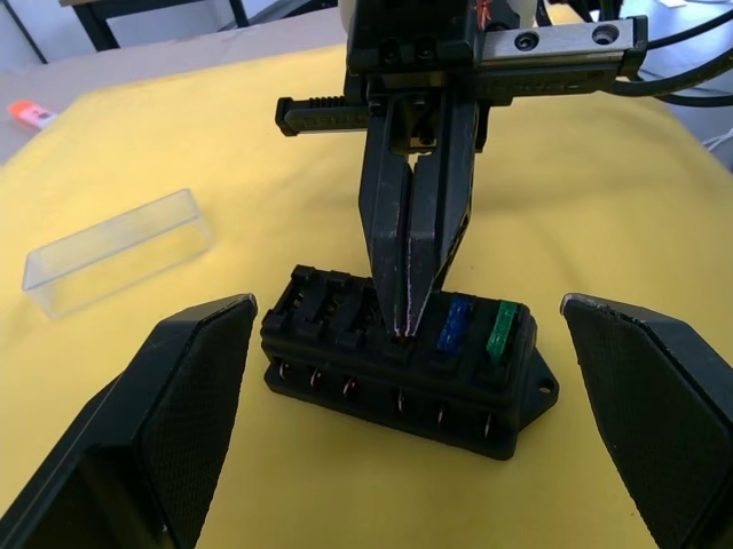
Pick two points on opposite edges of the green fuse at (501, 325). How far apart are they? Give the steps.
Physical size ~ 1.9 cm
Endpoints: (490, 361), (510, 302)
Apparent size = sqrt((510 - 490)**2 + (361 - 302)**2) = 62 px
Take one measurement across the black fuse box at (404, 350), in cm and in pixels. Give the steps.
Physical size ~ 10.0 cm
Endpoints: (271, 310), (557, 396)
Apparent size = sqrt((557 - 271)**2 + (396 - 310)**2) = 299 px
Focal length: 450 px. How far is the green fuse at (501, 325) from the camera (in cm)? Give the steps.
Depth = focal length * physical size / apparent size = 450 * 1.9 / 62 = 13.8 cm
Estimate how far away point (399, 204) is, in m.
0.135
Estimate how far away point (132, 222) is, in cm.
24.5
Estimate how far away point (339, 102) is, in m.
0.164
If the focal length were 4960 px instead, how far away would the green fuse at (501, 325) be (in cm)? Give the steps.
Depth = focal length * physical size / apparent size = 4960 * 1.9 / 62 = 152.0 cm
